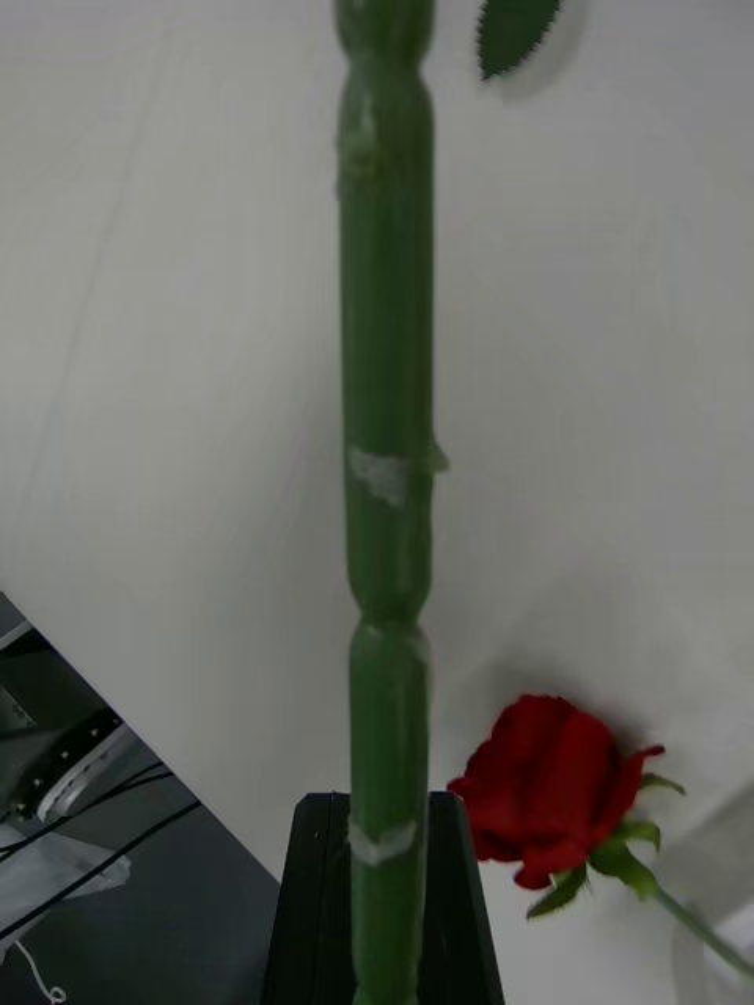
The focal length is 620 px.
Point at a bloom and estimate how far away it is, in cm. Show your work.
Location: (545, 787)
Edges: (497, 860), (593, 716)
Apparent size = √((593 − 497)² + (860 − 716)²) = 173 px
Real size ≈ 6.9 cm
Depth = focal length × real size / apparent size = 620 × 6.9 / 173 = 24.7 cm
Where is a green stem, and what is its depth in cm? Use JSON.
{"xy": [671, 905], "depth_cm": 24.8}
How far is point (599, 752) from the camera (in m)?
0.24
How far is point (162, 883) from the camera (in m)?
1.70
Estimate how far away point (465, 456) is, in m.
0.28
